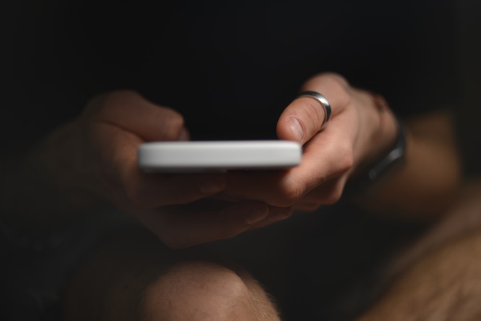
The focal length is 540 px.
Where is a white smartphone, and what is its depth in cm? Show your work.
Position in the image: (218, 156)
Edges: (137, 159), (300, 154)
Size in pixels = sqrt((300 - 137)**2 + (159 - 154)**2) = 163 px
True size ~ 6.2 cm
Depth = focal length * true size / size in pixels = 540 * 6.2 / 163 = 20.5 cm
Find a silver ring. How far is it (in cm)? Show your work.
Position in the image: (320, 101)
Edges: (307, 91), (330, 117)
Size in pixels = sqrt((330 - 307)**2 + (117 - 91)**2) = 35 px
True size ~ 1.8 cm
Depth = focal length * true size / size in pixels = 540 * 1.8 / 35 = 27.8 cm
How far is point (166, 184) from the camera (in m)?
0.237
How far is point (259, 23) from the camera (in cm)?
40.0
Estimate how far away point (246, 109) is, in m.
0.403
